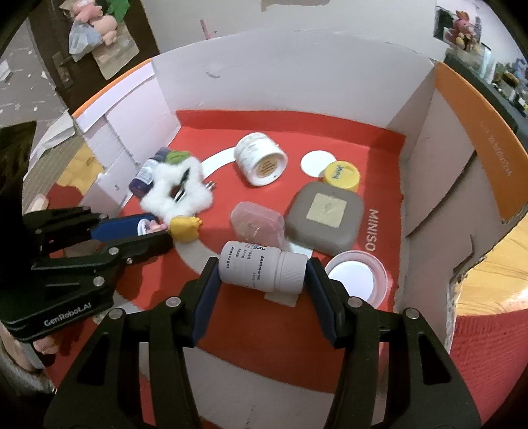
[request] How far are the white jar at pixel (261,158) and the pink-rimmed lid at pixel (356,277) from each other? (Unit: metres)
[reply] 0.104 metres
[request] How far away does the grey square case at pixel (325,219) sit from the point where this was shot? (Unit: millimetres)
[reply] 123 millimetres
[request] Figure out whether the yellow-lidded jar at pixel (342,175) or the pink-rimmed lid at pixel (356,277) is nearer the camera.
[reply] The pink-rimmed lid
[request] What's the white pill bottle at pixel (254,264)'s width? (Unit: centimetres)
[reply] 2.5 centimetres
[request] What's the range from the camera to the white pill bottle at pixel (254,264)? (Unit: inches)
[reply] 4.1 inches
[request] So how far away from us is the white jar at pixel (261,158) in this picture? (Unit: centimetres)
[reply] 14.3 centimetres
